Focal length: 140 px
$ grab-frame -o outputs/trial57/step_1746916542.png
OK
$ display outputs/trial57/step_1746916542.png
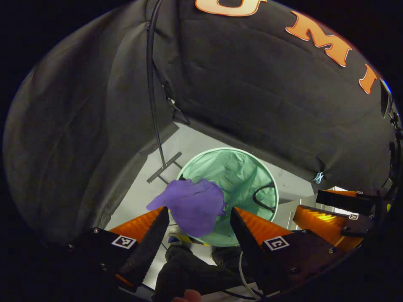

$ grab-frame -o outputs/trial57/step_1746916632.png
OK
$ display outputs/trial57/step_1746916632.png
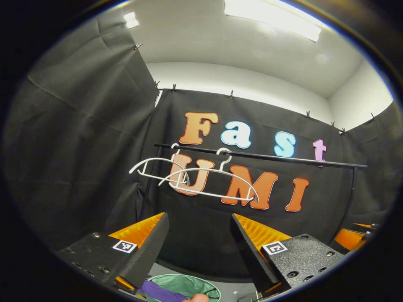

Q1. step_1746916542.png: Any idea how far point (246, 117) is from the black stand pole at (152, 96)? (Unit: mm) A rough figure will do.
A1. roughly 547mm

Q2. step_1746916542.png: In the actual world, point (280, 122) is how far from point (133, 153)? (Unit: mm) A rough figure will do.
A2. roughly 939mm

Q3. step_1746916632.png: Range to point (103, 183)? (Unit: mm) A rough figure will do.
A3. roughly 650mm

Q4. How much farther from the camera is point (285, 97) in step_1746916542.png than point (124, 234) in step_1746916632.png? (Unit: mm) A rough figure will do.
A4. 433mm

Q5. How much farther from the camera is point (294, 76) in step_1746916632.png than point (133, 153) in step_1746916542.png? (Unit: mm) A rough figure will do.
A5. 863mm

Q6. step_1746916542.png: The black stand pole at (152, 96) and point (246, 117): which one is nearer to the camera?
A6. the black stand pole at (152, 96)

